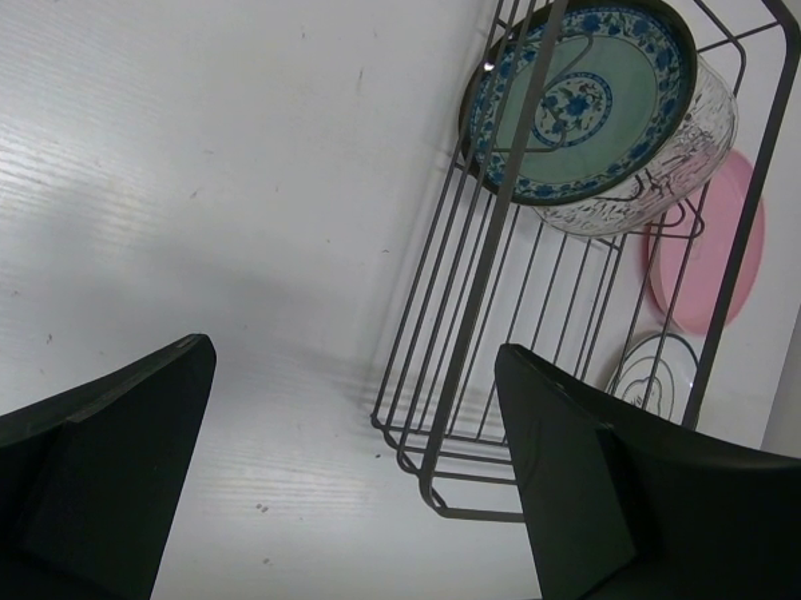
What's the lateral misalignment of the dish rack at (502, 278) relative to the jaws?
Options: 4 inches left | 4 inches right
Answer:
4 inches right
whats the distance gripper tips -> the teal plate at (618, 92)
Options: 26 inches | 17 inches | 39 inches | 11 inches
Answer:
11 inches
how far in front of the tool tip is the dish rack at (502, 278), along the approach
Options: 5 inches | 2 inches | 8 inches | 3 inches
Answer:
8 inches
